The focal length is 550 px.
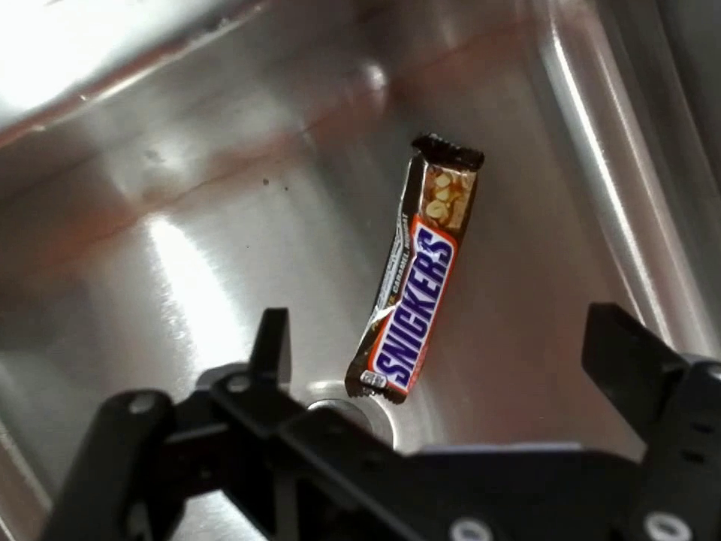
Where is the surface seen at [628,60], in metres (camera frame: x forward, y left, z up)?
(0.218, -0.104, 0.082)

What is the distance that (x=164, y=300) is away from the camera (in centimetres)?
27.9

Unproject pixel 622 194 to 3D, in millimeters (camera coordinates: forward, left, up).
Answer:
(242, -113, 33)

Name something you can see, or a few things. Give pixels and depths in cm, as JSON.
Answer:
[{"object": "bar", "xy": [420, 277], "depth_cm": 24.8}]

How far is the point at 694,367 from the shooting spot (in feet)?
0.39

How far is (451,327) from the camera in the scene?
0.28 m

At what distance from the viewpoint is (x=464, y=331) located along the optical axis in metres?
0.28

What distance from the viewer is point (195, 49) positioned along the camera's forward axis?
0.15m

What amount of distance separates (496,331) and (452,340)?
0.072 feet

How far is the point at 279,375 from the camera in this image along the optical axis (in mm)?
120

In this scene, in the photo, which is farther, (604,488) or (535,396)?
(535,396)

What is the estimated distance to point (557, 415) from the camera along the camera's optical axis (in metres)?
0.28

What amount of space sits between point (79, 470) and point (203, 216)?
0.629 feet

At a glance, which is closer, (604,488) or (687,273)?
(604,488)

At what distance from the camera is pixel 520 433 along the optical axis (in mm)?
288

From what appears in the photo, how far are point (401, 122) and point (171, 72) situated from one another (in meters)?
0.12

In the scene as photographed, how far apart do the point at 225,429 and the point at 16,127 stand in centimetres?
11.3

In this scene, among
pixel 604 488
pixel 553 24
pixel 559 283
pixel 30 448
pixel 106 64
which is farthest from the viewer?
pixel 30 448
